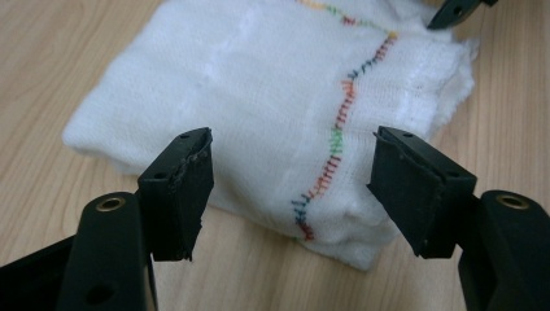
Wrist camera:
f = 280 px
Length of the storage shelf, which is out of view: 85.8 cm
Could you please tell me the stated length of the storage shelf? The stated length of the storage shelf is 85.8 cm.
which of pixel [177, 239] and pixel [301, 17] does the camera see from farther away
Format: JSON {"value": "pixel [301, 17]"}
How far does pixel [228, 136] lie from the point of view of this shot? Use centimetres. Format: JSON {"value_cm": 10.8}
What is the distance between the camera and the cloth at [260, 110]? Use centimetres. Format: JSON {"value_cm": 11.0}
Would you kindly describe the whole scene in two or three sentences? A folded white cloth with multicoloured stitching lies on a light surface with a wood grain. Black gripper fingers reach in from the lower left and lower right, and part of another dark object shows at the top right.
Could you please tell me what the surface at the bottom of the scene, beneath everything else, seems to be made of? It seems to be made of light-coloured wood or a wood-look material.
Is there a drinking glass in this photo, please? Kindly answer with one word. No
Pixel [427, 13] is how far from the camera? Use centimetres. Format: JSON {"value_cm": 13.6}
